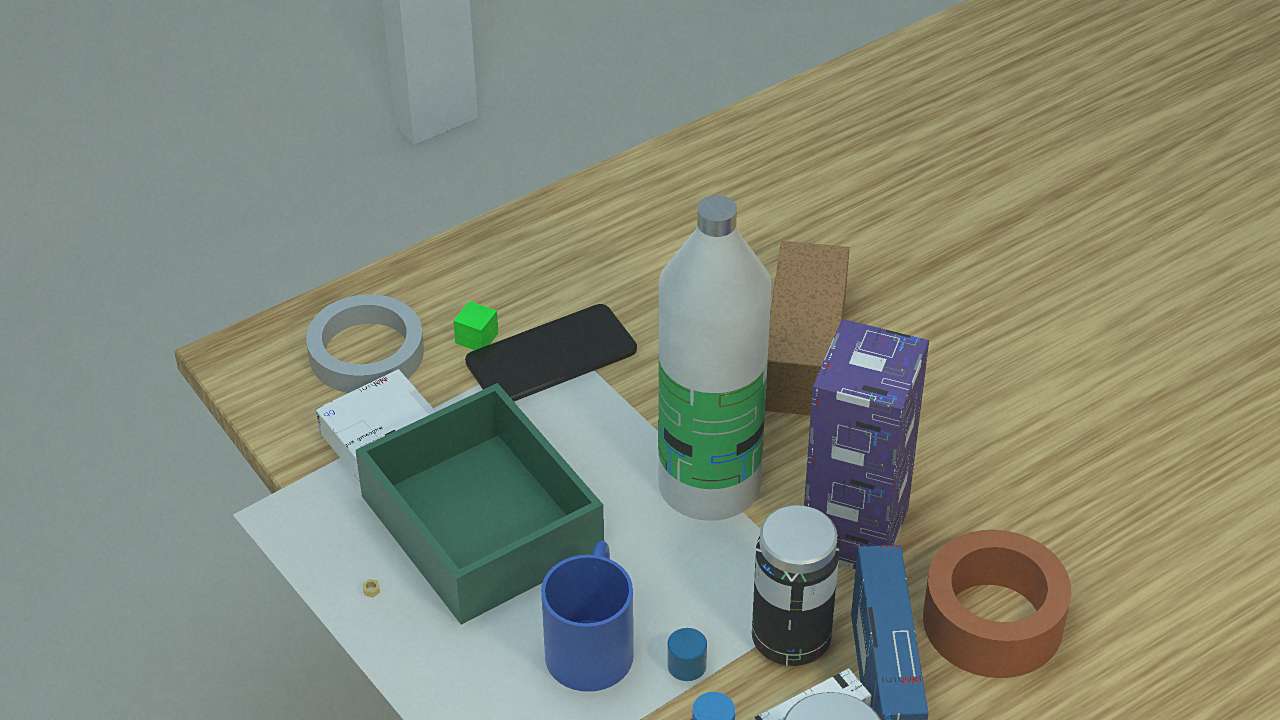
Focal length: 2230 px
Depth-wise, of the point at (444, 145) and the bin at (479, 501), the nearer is the bin at (479, 501).
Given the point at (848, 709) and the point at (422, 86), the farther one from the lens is the point at (422, 86).
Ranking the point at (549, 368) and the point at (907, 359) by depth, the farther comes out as the point at (549, 368).
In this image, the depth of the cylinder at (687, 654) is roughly 5.7 feet.
